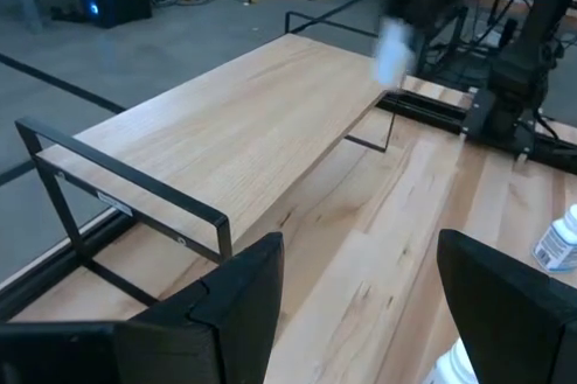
Centering the tool tip on the white bottle near (570,238) calls for a sideways translation of 27.4 centimeters to the right.
The white bottle near (570,238) is at a depth of 43.8 centimeters.
